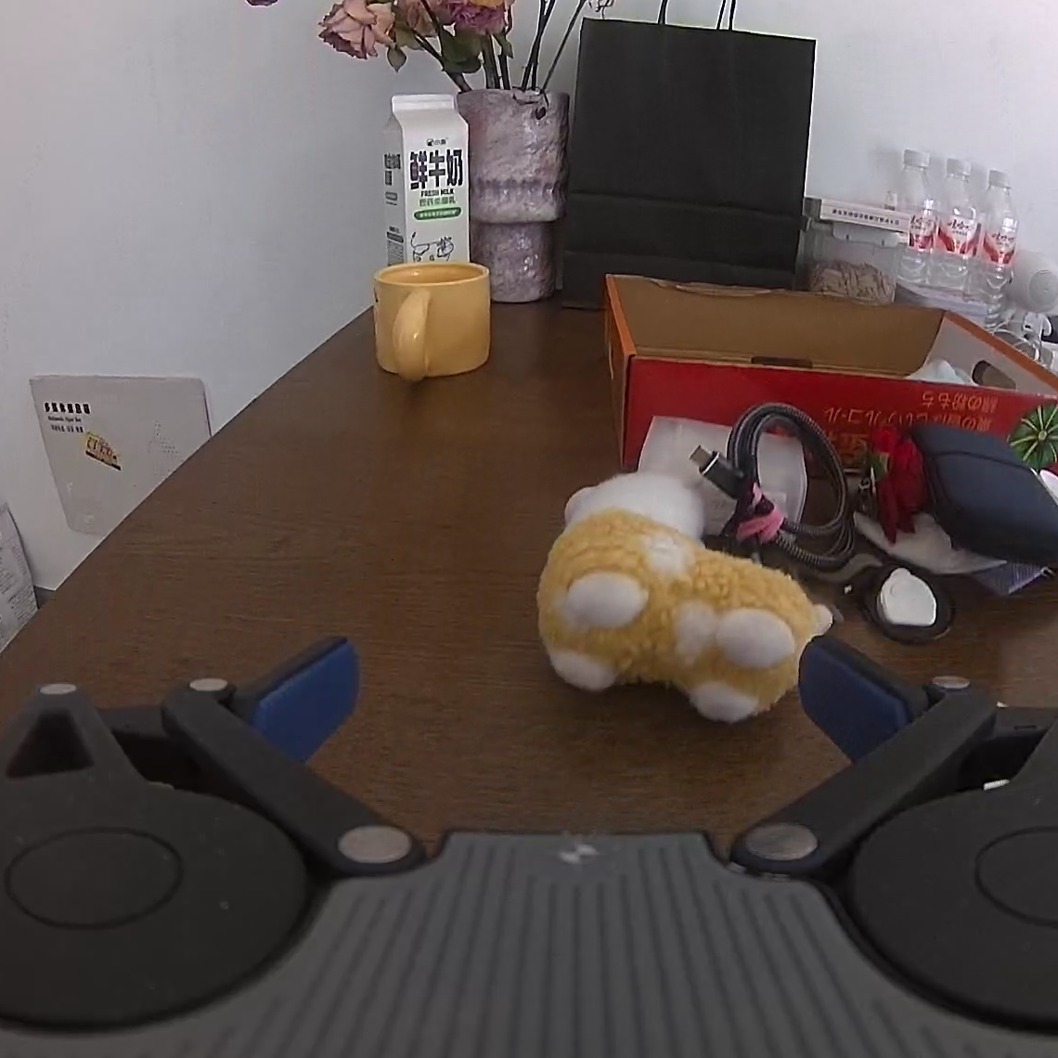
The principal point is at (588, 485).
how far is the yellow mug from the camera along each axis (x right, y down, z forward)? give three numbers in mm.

(-112, -122, 508)

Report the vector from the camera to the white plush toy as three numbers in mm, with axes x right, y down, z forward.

(17, 40, 224)

